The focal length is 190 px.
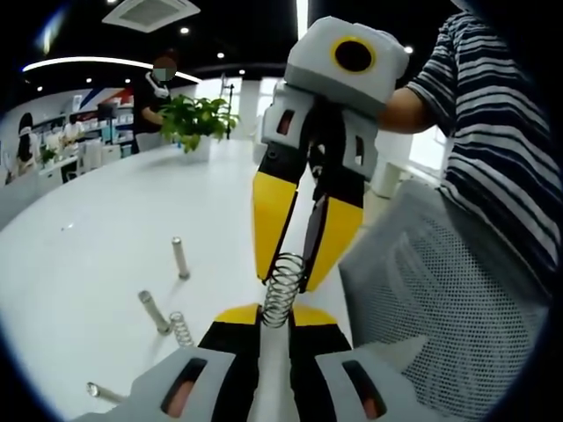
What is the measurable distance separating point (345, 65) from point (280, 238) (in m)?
0.11

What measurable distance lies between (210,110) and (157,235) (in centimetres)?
62.8

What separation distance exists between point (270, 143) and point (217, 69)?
5.21 m

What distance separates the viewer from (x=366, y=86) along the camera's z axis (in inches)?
3.60

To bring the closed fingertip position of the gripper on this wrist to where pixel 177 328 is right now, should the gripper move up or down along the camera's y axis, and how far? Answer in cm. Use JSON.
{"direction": "down", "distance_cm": 5.3}

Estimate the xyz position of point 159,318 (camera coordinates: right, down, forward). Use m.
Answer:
(-0.110, 0.093, 0.126)

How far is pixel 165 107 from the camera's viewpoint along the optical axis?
0.64 m

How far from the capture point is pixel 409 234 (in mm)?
185

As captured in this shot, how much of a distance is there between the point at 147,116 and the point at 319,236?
145.8cm

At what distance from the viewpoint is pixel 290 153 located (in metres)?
0.09

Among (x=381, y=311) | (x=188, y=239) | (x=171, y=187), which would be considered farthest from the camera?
(x=171, y=187)

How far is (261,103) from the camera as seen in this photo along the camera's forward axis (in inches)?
158.95

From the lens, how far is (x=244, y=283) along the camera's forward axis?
216mm

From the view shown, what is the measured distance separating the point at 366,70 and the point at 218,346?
0.17m

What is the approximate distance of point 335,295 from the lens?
0.21 metres

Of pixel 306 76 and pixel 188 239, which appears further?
pixel 188 239

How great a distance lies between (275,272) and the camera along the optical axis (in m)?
0.09

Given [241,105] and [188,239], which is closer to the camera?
[188,239]

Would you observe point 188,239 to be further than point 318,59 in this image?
Yes

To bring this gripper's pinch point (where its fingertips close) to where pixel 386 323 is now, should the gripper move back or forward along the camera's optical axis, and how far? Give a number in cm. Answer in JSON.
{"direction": "forward", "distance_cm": 4.7}

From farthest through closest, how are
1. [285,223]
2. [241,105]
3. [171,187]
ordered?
1. [241,105]
2. [171,187]
3. [285,223]

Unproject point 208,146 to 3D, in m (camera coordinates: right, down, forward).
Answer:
(-0.319, -0.315, 0.746)

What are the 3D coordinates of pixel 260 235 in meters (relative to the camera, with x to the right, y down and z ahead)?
(-0.008, 0.008, 0.078)

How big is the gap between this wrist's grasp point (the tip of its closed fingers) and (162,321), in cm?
12.1

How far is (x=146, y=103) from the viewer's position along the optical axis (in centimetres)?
89.5

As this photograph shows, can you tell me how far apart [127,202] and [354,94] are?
0.51 meters

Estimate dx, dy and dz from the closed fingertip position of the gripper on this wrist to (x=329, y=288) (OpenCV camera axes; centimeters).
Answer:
(6.0, 3.4, 10.7)
